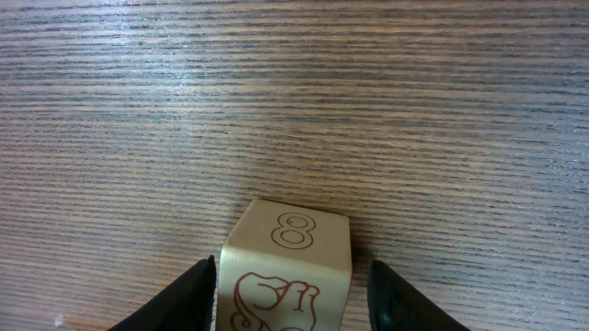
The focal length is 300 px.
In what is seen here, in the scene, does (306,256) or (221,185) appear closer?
(306,256)

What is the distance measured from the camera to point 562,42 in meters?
0.071

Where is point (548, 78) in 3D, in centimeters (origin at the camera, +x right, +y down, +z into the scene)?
(6.4, -2.2, 7.4)

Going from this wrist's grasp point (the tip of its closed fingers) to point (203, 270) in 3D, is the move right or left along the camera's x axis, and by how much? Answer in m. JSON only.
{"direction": "left", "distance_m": 0.025}

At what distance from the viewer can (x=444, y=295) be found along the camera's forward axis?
9.6 centimetres

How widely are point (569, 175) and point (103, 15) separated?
138mm

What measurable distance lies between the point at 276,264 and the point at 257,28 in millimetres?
62

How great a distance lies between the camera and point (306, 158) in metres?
0.090

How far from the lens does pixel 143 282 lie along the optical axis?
11.5 cm

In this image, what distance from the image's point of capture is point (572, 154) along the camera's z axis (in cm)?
7.8

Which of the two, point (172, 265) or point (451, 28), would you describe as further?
point (172, 265)

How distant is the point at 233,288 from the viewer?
0.072 meters

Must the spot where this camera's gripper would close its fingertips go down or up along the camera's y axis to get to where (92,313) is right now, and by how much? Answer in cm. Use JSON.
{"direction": "down", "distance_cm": 2.8}

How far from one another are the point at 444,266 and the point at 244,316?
6.3 cm

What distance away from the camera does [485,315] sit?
96mm

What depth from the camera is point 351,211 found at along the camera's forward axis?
0.304 feet

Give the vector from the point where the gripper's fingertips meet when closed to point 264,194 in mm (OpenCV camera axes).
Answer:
(-8, -25, 1)

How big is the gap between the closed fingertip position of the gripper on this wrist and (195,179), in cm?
4.3

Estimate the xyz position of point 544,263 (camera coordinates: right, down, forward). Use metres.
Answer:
(0.075, 0.029, 0.088)

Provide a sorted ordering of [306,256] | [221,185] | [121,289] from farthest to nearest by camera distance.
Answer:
[121,289] → [221,185] → [306,256]

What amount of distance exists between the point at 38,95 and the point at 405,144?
118 millimetres

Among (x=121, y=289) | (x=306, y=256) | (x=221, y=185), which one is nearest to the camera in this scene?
(x=306, y=256)

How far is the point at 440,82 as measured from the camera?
7.8cm

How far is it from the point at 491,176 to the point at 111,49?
11.7 cm

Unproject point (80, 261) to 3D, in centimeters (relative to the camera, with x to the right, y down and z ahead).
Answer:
(-8.3, 3.8, 11.7)

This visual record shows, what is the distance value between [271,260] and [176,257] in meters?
0.055
